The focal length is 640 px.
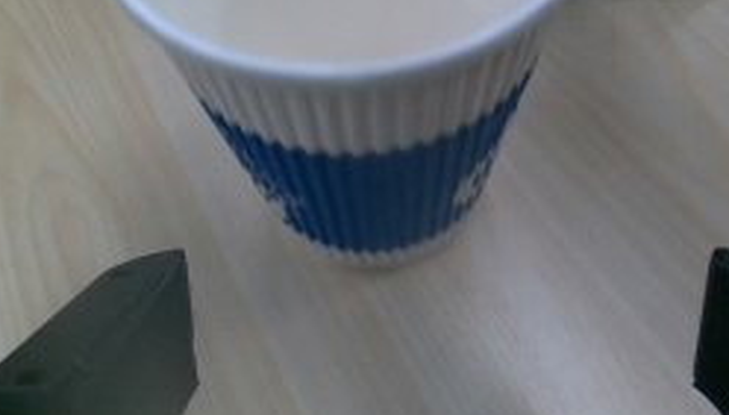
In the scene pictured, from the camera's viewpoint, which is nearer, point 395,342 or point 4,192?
point 395,342

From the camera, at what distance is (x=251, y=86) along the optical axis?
9.2cm

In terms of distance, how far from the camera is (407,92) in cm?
9.2

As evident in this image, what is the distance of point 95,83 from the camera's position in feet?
0.668

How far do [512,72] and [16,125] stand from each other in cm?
16.0

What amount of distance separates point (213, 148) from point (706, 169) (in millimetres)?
141

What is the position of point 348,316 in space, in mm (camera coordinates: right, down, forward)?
(-4, 28, 163)

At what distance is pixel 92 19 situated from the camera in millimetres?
216

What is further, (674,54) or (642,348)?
(674,54)

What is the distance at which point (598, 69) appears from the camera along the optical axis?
19.4 centimetres

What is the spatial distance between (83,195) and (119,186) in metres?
0.010

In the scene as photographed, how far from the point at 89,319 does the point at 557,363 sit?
11.4 cm

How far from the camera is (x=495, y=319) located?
0.523ft

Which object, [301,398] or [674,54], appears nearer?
[301,398]

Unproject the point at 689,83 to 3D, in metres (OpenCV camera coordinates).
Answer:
(0.098, -0.037, 0.190)

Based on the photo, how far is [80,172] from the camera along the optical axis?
0.618 ft

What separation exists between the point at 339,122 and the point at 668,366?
108 mm

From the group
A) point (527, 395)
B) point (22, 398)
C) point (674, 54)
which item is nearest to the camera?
point (22, 398)

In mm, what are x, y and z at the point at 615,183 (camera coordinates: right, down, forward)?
(70, -6, 175)

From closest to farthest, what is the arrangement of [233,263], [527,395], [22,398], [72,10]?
1. [22,398]
2. [527,395]
3. [233,263]
4. [72,10]

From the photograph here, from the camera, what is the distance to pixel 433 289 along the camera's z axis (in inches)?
6.48

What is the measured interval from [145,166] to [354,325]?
78 millimetres

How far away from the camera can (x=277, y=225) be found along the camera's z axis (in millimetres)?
176
